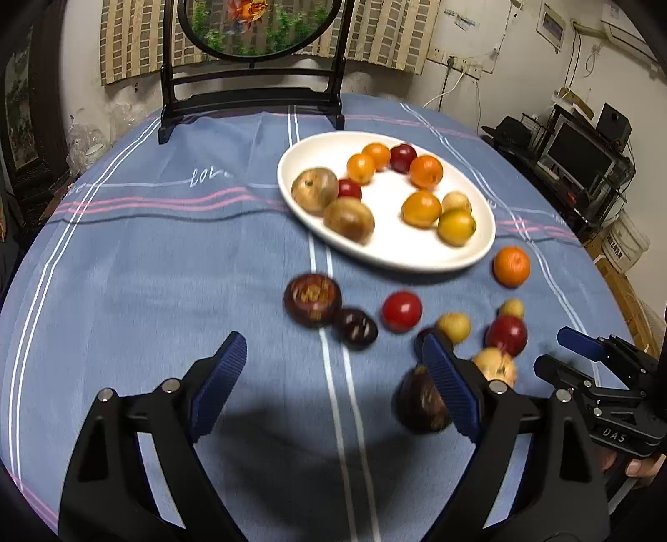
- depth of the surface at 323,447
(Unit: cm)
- 12.6 centimetres.
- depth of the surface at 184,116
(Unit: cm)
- 41.9 centimetres.
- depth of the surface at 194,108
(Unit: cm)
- 38.3 centimetres.
